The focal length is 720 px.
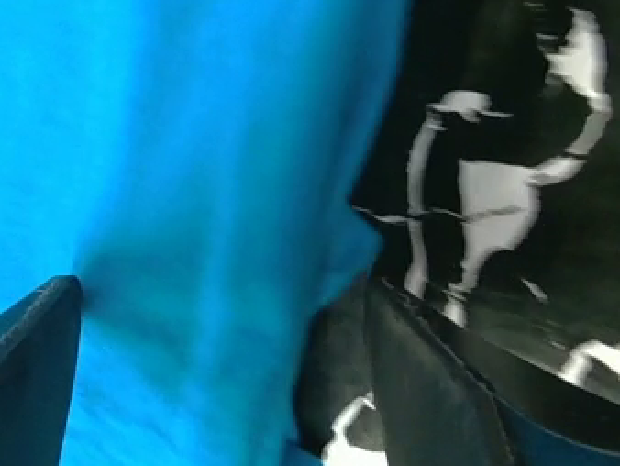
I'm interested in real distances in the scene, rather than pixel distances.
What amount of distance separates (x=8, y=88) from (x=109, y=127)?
0.084ft

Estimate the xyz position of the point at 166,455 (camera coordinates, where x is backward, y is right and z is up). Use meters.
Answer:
(-0.159, -0.032, -0.049)

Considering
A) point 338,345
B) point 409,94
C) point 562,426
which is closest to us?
point 562,426

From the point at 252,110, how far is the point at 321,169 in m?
0.016

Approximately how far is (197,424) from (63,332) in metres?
0.038

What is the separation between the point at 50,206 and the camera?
0.147 metres

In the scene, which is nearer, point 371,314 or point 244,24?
point 244,24

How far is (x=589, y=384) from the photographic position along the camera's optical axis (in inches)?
5.72

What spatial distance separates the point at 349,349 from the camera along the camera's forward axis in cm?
16.5

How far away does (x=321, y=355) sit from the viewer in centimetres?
16.9

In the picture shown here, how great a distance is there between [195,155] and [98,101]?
23 millimetres

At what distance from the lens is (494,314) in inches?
5.81

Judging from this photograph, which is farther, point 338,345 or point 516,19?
point 338,345

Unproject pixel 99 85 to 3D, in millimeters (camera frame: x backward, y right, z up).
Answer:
(-132, -40, 28)

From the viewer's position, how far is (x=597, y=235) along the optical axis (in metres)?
0.134

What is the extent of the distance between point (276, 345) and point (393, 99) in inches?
2.05

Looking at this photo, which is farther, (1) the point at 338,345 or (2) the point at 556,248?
(1) the point at 338,345

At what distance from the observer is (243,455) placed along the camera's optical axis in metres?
0.151

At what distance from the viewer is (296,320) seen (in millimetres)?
137

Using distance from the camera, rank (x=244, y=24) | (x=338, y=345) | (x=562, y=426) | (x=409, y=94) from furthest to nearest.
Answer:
(x=338, y=345), (x=409, y=94), (x=244, y=24), (x=562, y=426)

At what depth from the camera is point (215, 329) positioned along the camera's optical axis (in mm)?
141

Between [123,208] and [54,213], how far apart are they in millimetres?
19

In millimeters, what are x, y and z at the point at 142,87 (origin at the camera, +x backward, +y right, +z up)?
(-128, -31, 27)
